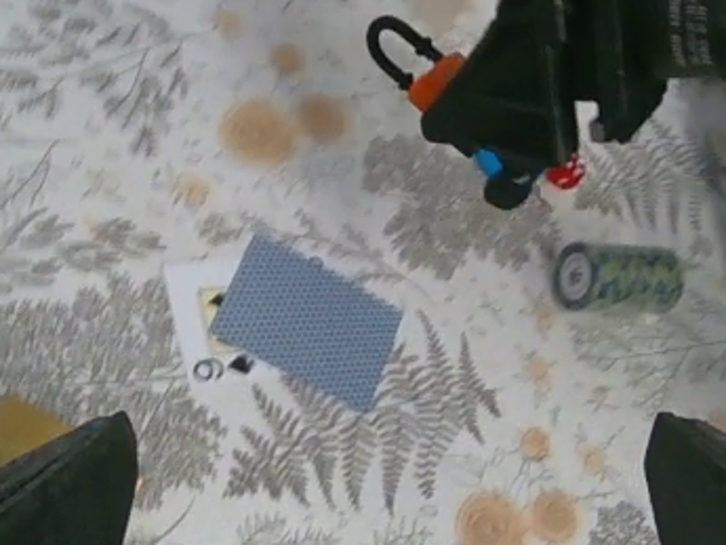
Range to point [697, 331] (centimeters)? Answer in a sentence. The depth of point [697, 331] is 56.5 centimeters.
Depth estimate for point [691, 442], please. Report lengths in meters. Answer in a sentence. The distance between the lens and point [691, 442] is 0.124 meters.
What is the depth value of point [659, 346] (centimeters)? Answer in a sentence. The camera is separated from point [659, 346] by 54.5 centimeters.
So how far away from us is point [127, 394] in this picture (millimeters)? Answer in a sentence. The distance from the camera to point [127, 394] is 401 millimeters.
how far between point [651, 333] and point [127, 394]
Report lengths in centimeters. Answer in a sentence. The 3D distance between point [651, 333] and point [127, 394] comes to 31.6 centimeters.
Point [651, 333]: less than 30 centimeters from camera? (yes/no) No.
